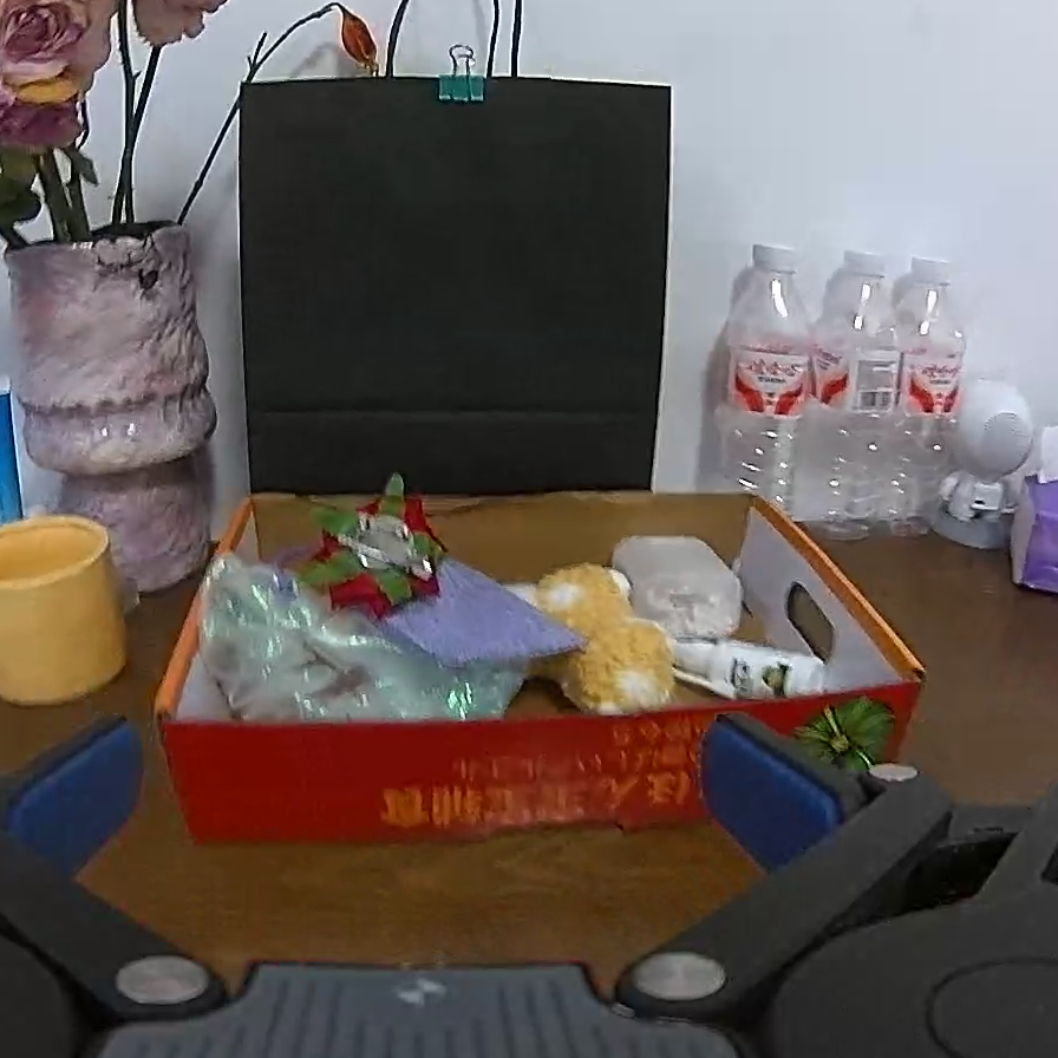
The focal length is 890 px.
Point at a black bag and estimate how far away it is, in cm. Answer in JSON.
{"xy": [456, 280], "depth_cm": 49.8}
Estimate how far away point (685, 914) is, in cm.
31.4
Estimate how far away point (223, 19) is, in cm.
53.7
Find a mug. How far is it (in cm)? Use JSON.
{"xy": [43, 611], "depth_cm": 43.5}
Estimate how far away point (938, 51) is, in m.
0.544
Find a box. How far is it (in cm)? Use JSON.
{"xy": [539, 782], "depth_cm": 34.5}
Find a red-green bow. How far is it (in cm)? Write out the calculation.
Location: (379, 557)
Edges: (302, 581), (428, 524)
Size in the image = √((428 − 302)² + (581 − 524)²) = 138 px
Physical size ≈ 6.2 cm
Distance = focal length × physical size ÷ size in the image = 890 × 6.2 ÷ 138 = 40.0 cm
